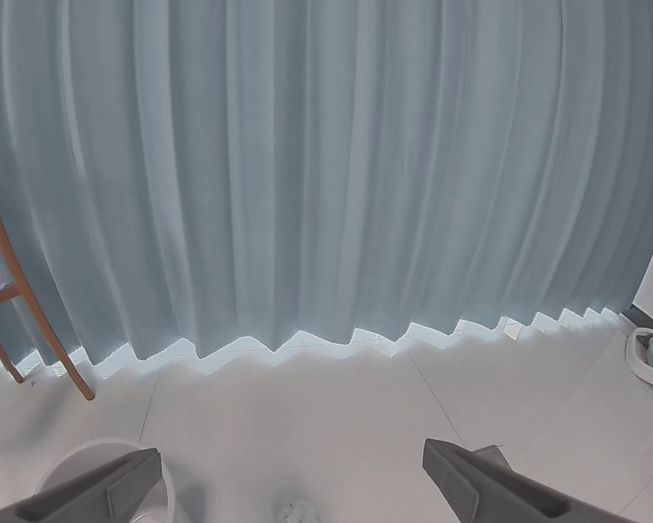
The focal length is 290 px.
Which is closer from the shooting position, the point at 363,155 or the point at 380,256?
the point at 363,155

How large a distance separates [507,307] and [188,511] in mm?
1129

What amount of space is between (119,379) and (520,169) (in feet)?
4.366

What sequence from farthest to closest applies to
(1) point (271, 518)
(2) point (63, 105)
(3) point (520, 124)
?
(3) point (520, 124), (2) point (63, 105), (1) point (271, 518)

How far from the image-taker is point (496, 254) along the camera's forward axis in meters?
0.855

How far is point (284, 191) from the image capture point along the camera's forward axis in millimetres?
658

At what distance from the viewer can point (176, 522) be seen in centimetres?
23.2

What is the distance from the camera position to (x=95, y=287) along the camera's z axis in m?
0.663

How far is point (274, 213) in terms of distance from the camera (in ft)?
2.103

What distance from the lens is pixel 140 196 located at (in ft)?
2.035

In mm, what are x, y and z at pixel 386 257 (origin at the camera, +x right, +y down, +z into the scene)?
(168, -13, 804)

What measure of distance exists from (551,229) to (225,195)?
998mm

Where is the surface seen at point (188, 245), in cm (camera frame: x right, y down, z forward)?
(-31.6, -4.4, 62.2)

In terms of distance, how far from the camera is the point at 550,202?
78.3 centimetres

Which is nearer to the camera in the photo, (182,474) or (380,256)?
(182,474)

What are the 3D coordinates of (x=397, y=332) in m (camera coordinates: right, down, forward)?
(0.226, 0.217, 0.873)

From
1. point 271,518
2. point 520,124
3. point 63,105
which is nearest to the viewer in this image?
point 271,518

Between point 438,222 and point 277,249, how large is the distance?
17.89 inches

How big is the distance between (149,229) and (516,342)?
4.088ft

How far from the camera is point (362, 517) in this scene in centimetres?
40.9

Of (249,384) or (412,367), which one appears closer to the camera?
(249,384)

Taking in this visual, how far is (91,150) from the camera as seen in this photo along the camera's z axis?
0.493 m

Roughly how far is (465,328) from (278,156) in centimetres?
86.9
